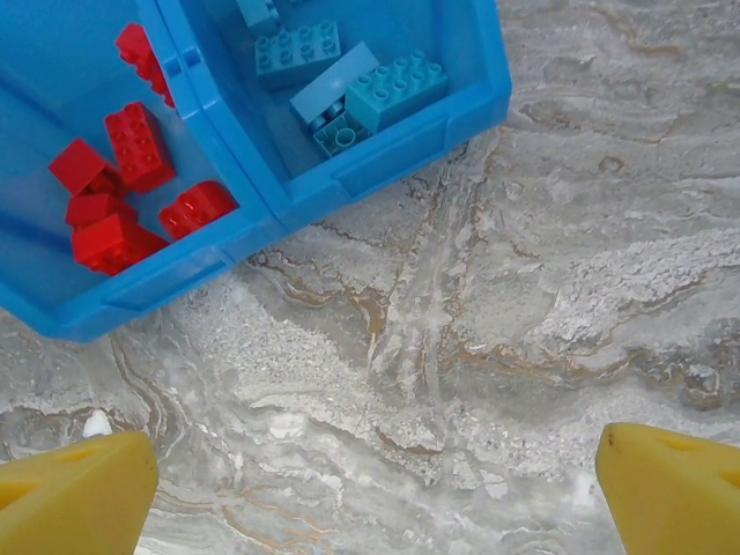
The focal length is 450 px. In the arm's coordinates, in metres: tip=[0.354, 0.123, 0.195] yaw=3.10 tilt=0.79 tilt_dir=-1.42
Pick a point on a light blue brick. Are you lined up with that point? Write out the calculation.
Light blue brick: pixel (315, 103)
Going straight down, the gripper lands at: (435, 436)
Offset right in the image ≈ -0.063 m
Offset up in the image ≈ 0.210 m
Image right, in the arm's axes = (cos(yaw), sin(yaw)) = (cos(3.10), sin(3.10)) = (-0.999, 0.042)
Image up, in the arm's axes = (-sin(yaw), cos(yaw)) = (-0.042, -0.999)
Move = offset right · image right + offset up · image up = -0.063 · (-0.999, 0.042) + 0.210 · (-0.042, -0.999) = (0.054, -0.212) m
Goal = tip + move = (0.354, 0.123) + (0.054, -0.212) = (0.408, -0.089) m
Length of the move = √(0.054² + (-0.212)²) = 0.219 m
Lined up (within 0.02 m)? 0.219 ≥ 0.02, so no
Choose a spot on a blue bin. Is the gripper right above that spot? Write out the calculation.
Blue bin: pixel (232, 132)
Going straight down, the gripper lands at: (435, 436)
Offset right in the image ≈ -0.083 m
Offset up in the image ≈ 0.145 m
Image right, in the arm's axes = (cos(yaw), sin(yaw)) = (cos(3.10), sin(3.10)) = (-0.999, 0.042)
Image up, in the arm's axes = (-sin(yaw), cos(yaw)) = (-0.042, -0.999)
Move = offset right · image right + offset up · image up = -0.083 · (-0.999, 0.042) + 0.145 · (-0.042, -0.999) = (0.077, -0.148) m
Goal = tip + move = (0.354, 0.123) + (0.077, -0.148) = (0.431, -0.025) m
Length of the move = √(0.077² + (-0.148)²) = 0.167 m
Lined up (within 0.02 m)? 0.167 ≥ 0.02, so no
